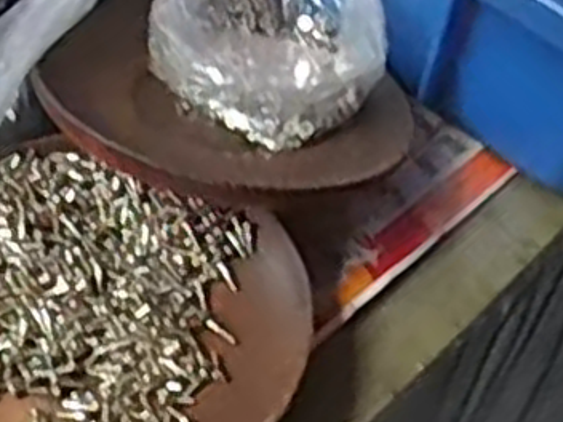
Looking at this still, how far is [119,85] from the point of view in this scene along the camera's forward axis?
1.062ft

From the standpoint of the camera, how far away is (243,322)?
28.7cm

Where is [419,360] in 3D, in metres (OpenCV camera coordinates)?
(0.037, 0.041, 0.300)

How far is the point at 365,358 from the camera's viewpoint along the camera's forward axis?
0.300 m

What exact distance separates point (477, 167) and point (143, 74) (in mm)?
109

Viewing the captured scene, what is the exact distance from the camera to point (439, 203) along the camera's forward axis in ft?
1.108

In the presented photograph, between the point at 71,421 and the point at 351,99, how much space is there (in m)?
0.136

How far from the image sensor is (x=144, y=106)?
0.322m

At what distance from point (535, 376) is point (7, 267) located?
143 mm

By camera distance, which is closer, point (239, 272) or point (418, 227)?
point (239, 272)

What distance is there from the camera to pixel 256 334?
283mm

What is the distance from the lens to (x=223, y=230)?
0.303 m

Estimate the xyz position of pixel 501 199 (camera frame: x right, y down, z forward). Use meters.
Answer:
(0.067, -0.004, 0.343)

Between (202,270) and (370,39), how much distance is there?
8.7cm

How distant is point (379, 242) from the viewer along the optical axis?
324mm

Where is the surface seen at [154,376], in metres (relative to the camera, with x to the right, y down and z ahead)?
(-0.033, 0.043, 0.273)

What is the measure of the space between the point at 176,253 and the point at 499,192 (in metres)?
0.108

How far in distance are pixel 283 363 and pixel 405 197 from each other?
8.5 centimetres

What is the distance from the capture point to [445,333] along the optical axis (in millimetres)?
307
